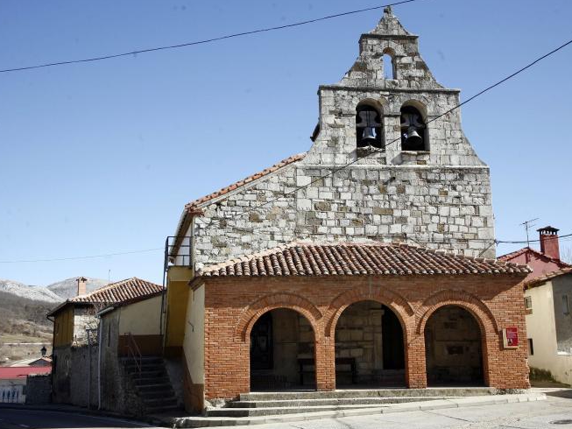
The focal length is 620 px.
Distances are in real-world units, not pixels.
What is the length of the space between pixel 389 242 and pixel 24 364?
55.2 m

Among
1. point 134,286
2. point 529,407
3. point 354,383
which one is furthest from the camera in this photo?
point 134,286

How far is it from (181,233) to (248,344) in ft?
21.0

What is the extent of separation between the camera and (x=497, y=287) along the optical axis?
52.4ft

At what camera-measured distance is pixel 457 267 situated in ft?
52.5

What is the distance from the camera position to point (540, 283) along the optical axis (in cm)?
2146

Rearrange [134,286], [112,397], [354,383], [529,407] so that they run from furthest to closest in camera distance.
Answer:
[134,286] > [112,397] > [354,383] > [529,407]

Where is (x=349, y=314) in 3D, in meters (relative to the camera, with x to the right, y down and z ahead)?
(1.80, 2.86, 17.60)

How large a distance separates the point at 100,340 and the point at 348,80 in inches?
548

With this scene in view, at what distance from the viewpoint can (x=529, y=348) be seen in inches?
895

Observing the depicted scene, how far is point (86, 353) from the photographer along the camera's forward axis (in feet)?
90.1

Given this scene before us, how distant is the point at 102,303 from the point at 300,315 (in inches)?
688

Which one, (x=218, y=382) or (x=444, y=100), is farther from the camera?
(x=444, y=100)

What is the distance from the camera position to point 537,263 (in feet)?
95.8

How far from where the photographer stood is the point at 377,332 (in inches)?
693

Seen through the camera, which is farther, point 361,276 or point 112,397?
point 112,397

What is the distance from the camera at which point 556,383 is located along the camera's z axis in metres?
19.9

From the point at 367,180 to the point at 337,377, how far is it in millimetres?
5693

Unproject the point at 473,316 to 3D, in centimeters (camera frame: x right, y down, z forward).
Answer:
(527, 287, 1718)

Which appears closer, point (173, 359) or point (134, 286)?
point (173, 359)

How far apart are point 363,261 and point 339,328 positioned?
2.41 metres

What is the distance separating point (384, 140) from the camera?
18.3m

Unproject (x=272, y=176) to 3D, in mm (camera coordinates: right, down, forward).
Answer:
(-374, -1092, 17748)
